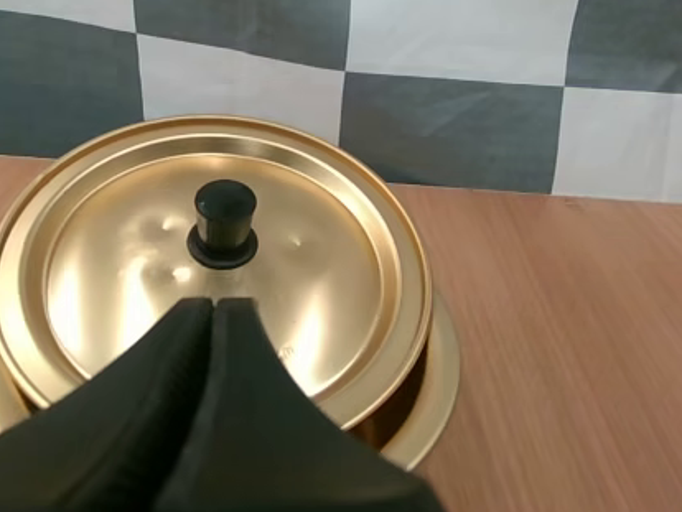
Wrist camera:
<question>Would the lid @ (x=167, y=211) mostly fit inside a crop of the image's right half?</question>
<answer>no</answer>
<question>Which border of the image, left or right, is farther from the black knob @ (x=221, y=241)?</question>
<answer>right</answer>
